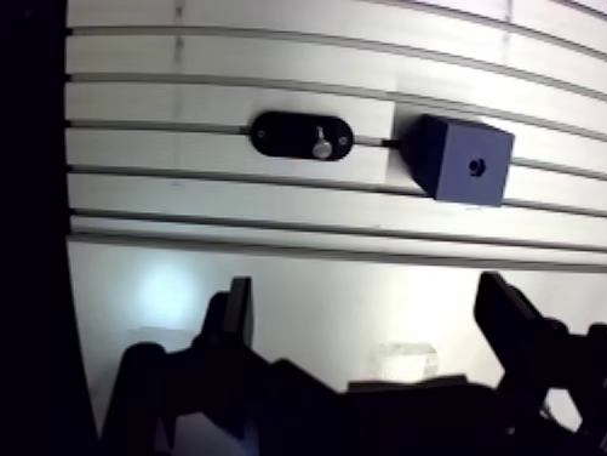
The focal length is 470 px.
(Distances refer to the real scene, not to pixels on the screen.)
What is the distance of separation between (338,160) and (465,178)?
0.13m

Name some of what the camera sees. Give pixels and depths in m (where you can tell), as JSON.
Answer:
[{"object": "dark blue block", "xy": [459, 159], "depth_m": 0.418}, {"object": "black oval holder", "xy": [302, 135], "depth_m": 0.458}, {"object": "slotted aluminium table", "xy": [263, 317]}]

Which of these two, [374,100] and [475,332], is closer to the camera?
[374,100]

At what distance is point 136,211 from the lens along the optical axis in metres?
0.48

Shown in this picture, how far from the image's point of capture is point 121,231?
1.609 feet

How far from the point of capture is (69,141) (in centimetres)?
44.6

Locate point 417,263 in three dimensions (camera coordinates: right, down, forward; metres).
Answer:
(0.131, 0.041, 0.523)

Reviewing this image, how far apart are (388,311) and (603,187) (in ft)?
1.09

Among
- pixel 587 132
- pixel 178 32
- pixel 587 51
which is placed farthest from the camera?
pixel 587 132

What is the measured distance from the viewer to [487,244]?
1.750 feet

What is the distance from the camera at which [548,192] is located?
20.20 inches

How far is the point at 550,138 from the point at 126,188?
487 millimetres

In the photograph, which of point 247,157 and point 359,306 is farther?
point 359,306

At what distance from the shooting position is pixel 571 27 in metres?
0.44

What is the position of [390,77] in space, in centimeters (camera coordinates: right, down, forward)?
(9.0, -15.4, 45.4)

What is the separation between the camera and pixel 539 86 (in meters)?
0.47

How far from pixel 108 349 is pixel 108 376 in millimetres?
45

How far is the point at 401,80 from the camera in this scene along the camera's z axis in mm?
456
